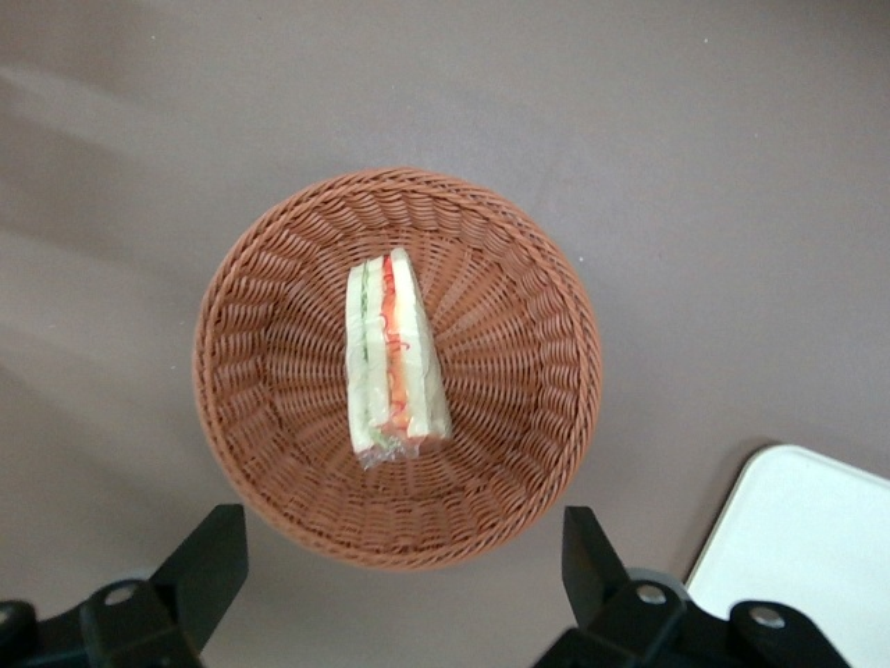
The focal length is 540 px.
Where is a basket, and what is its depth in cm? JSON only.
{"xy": [515, 416], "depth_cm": 42.8}
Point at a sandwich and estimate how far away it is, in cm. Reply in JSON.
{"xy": [392, 361], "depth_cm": 33.3}
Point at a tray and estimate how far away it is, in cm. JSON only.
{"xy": [807, 544], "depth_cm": 45.0}
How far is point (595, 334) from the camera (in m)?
0.372
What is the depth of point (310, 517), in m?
0.414
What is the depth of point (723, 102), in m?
0.402
